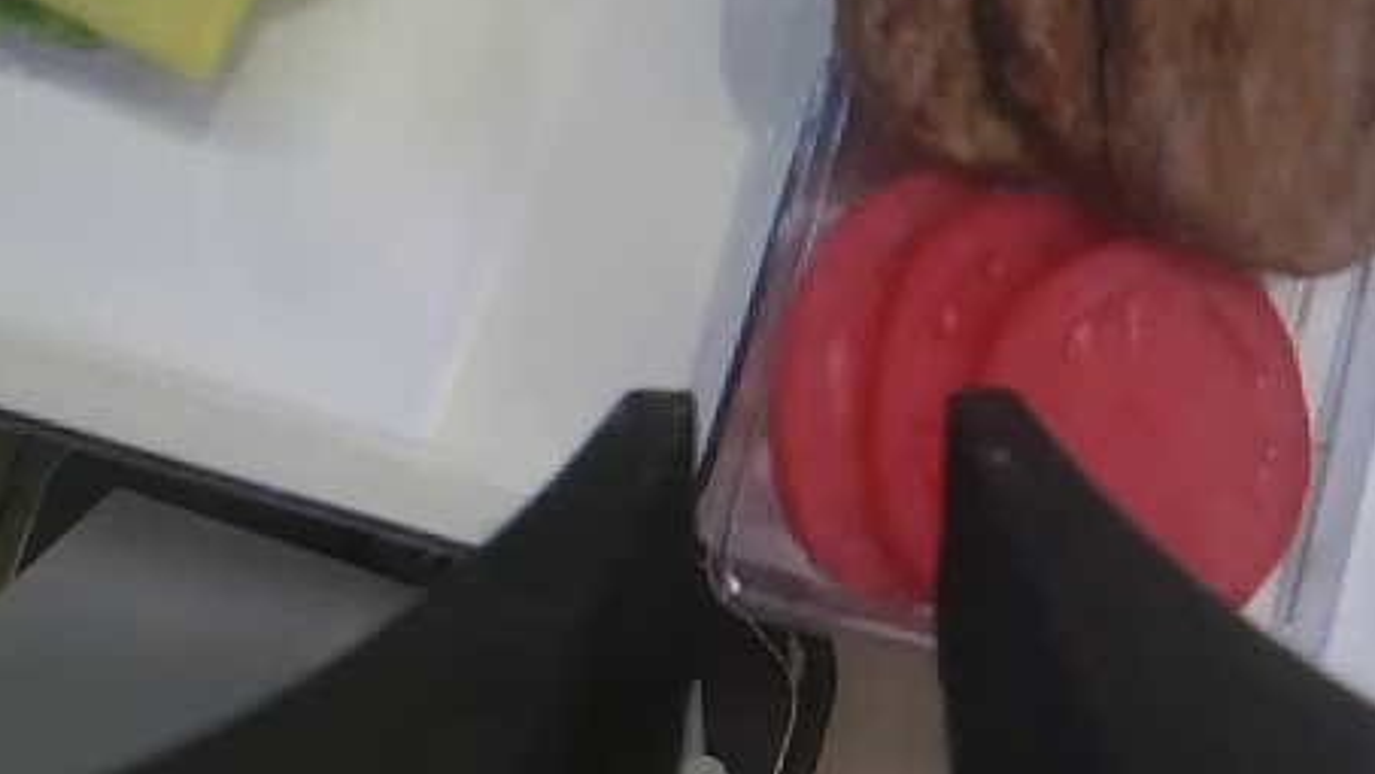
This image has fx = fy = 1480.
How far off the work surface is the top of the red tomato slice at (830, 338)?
5 centimetres
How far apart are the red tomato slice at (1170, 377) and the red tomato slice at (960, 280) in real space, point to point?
5 centimetres
